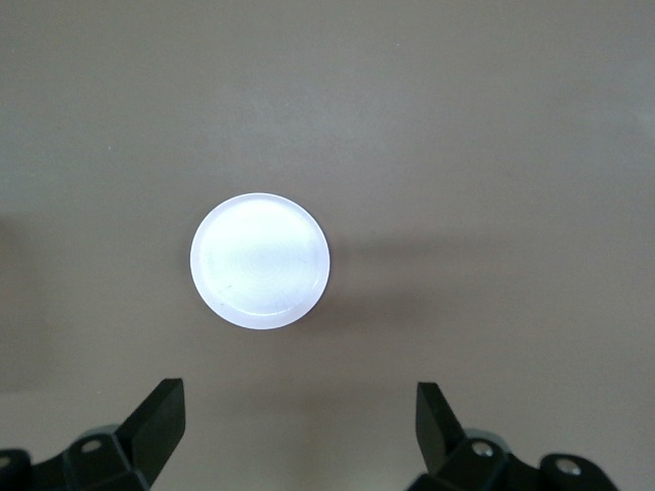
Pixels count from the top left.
Operator: Tell me how far the end effector's fingertips are from the white plate at (260,253). A rough figure will do. Don't use digits.
Robot: thirty-nine centimetres
